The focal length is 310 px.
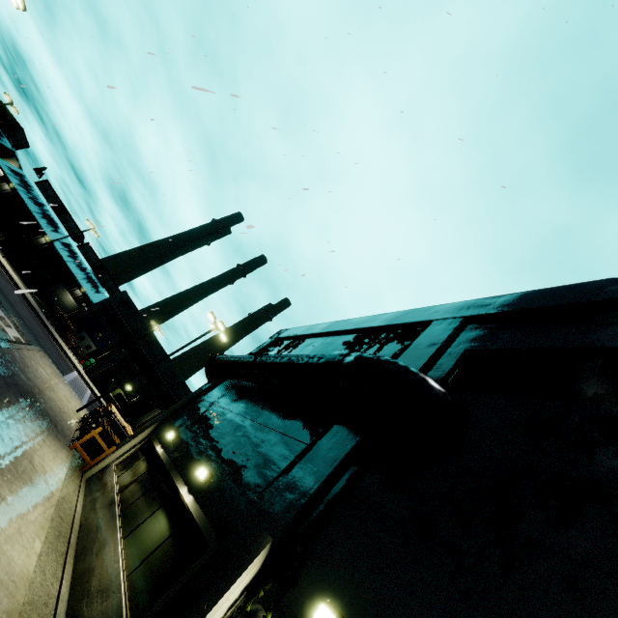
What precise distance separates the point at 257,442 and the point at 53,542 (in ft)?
16.4

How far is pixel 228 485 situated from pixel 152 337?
160 ft

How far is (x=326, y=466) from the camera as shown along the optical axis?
5.55 m

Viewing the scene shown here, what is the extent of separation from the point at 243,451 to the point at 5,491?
4824 mm

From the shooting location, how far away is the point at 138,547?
21.9 feet

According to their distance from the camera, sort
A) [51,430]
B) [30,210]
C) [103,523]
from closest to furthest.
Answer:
[103,523], [51,430], [30,210]

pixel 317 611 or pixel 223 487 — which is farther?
pixel 223 487

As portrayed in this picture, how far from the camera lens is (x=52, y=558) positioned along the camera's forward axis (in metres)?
6.66

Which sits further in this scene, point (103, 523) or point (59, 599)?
point (103, 523)

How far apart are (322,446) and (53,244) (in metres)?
55.9

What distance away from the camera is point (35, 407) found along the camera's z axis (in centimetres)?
1155

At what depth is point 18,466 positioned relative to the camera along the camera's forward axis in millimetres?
7492

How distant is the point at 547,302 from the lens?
6.82m

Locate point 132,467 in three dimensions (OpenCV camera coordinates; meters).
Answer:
(-6.34, 5.72, 11.12)

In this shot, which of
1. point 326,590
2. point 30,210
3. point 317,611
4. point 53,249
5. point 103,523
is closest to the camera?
point 317,611

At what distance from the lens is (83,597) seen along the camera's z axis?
592cm

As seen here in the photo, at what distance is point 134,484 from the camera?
9.77m

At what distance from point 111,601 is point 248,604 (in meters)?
3.29

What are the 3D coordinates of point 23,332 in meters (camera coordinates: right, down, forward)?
(-19.05, 1.58, 20.62)

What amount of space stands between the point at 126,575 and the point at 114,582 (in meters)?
0.21

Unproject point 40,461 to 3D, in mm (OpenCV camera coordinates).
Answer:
(-7717, 4364, 8867)

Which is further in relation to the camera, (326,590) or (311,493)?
(311,493)

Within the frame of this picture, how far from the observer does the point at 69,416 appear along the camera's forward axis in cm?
1567
